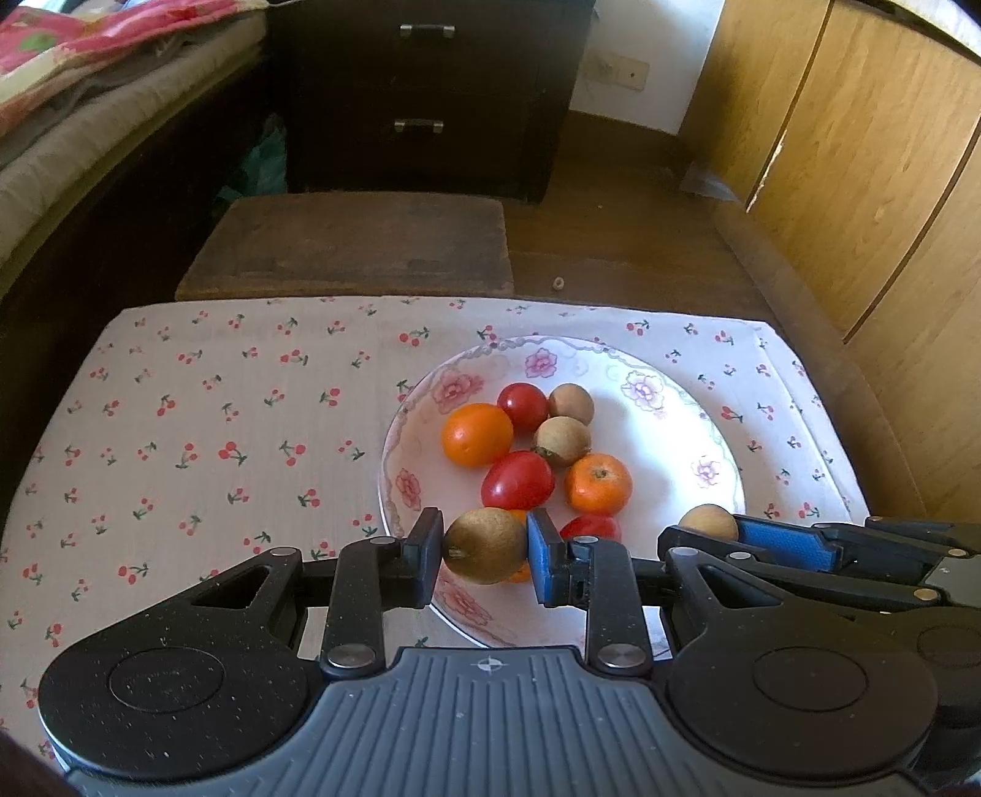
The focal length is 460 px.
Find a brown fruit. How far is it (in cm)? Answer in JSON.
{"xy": [484, 544], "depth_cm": 13.7}
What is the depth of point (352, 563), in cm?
9.2
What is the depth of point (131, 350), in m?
0.263
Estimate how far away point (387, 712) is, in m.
0.049
